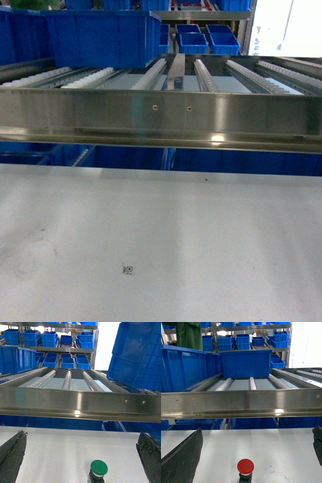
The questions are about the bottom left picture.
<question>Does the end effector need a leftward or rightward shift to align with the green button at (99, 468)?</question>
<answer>The lateral correction needed for the green button at (99, 468) is to the right.</answer>
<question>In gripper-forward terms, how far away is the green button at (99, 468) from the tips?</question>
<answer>For the fingertips to be even with the green button at (99, 468), the arm must advance 4.5 in.</answer>
